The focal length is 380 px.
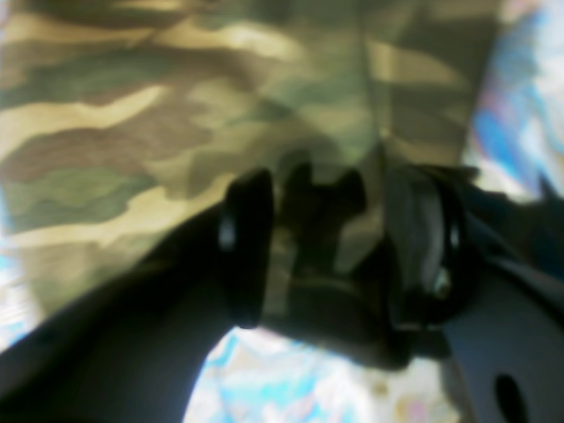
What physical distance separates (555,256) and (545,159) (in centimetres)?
3.2

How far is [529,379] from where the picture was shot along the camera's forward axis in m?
0.060

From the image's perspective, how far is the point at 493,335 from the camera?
0.232 feet

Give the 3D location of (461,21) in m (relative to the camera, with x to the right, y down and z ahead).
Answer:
(0.058, -0.062, 0.114)

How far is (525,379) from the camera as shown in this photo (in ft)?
0.200

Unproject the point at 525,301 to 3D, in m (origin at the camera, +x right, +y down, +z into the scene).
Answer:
(0.044, 0.016, 0.061)

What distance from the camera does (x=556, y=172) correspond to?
10.4 centimetres

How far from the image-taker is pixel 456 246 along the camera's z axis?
0.254ft

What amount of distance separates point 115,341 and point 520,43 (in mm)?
130

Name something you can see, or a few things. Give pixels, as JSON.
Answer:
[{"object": "T-shirt", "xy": [169, 116]}]

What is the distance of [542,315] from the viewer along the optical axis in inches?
2.25

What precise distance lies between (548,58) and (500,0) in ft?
0.077

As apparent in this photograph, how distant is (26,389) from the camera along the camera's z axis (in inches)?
2.11

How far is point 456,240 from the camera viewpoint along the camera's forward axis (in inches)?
3.05
